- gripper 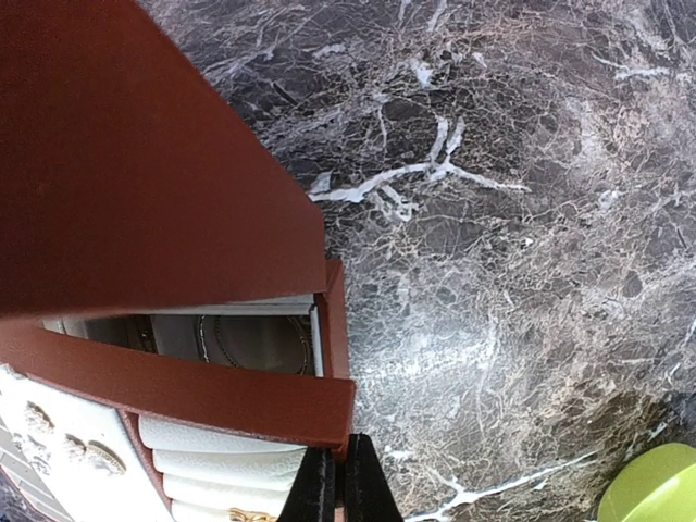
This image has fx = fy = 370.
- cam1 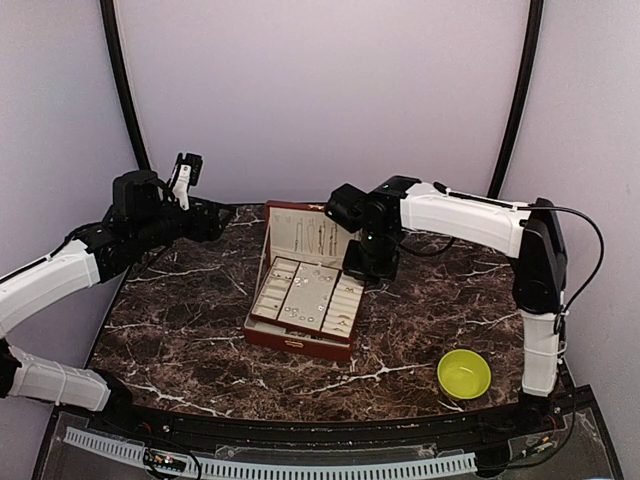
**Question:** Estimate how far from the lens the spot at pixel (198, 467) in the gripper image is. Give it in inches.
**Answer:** 3.6 inches

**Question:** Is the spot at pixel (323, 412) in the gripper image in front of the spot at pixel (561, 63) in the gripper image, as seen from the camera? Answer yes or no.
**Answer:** yes

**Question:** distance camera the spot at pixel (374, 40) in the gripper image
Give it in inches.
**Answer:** 6.3 inches

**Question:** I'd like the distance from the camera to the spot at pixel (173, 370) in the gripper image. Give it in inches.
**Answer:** 3.8 inches

